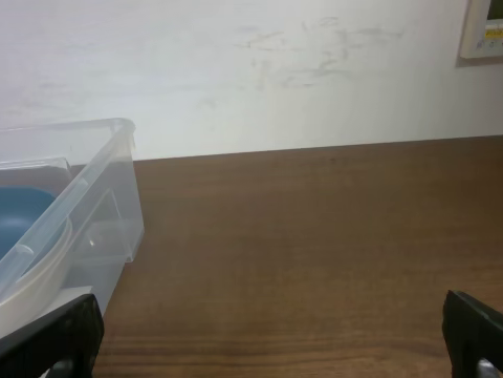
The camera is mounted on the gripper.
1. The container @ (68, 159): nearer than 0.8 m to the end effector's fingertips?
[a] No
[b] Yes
[b]
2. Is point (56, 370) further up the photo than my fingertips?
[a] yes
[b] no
[b]
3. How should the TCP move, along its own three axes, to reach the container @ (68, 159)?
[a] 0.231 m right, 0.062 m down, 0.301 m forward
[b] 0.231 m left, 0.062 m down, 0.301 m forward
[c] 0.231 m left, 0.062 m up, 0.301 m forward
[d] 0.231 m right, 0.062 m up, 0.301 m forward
[b]
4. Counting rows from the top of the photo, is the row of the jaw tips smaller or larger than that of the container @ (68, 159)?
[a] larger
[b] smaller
[a]
